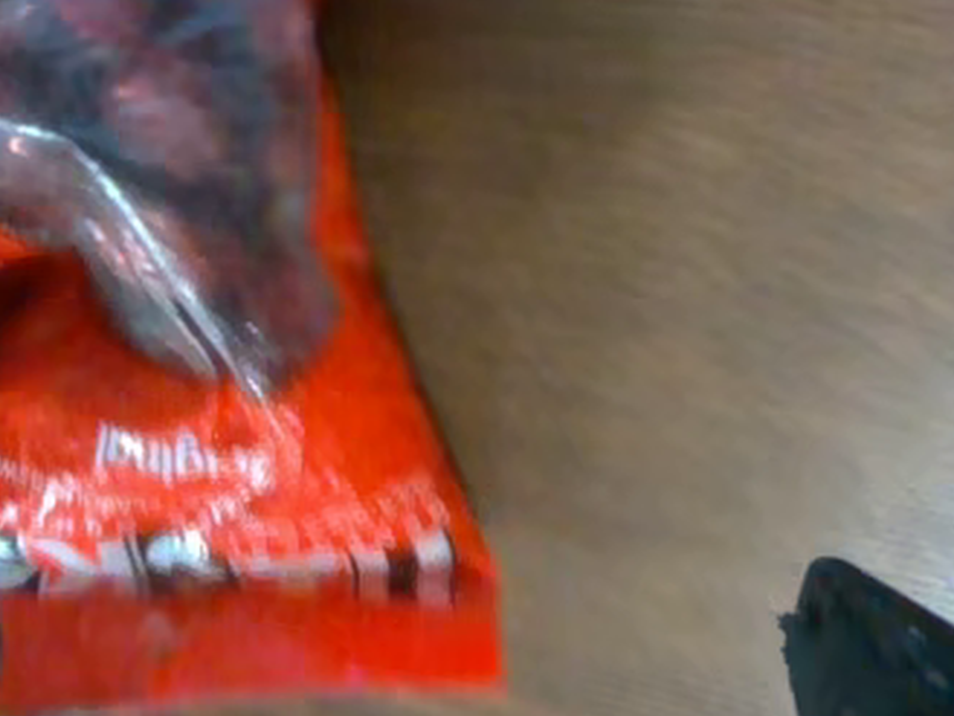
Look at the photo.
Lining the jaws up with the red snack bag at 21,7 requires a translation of 5.2 centimeters left and 4.9 centimeters up.
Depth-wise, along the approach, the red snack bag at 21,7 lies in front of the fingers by 6.3 centimeters.
